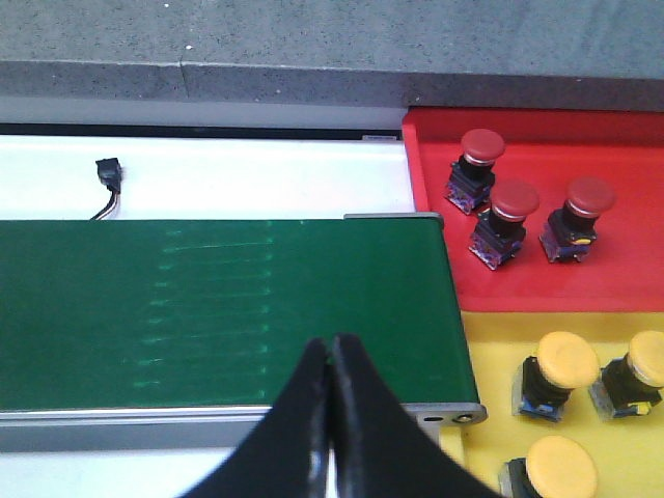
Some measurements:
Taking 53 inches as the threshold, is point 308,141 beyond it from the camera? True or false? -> false
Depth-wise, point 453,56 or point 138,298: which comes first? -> point 138,298
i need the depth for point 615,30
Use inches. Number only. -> 21.1
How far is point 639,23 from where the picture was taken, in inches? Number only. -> 21.6
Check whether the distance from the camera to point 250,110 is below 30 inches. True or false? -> true
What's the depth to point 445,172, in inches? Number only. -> 20.9
